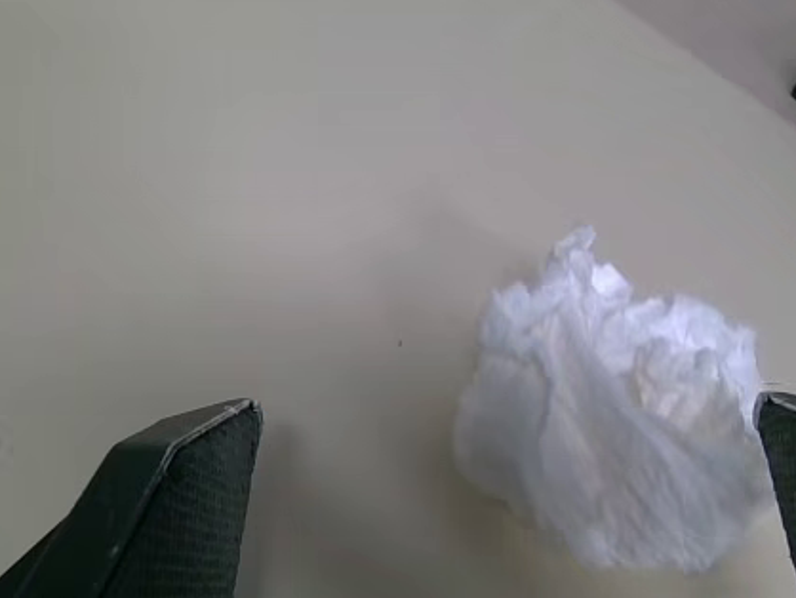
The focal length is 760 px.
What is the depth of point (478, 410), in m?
0.111
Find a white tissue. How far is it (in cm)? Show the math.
Position in the image: (606, 404)
Endpoints: (482, 329), (760, 505)
Apparent span = sqrt((760 - 482)^2 + (505 - 329)^2) = 329 px
Actual span: about 4.7 cm
Depth = focal length * actual span / apparent span = 760 * 4.7 / 329 = 10.9 cm
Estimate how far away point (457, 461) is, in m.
0.125
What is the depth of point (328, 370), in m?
0.129
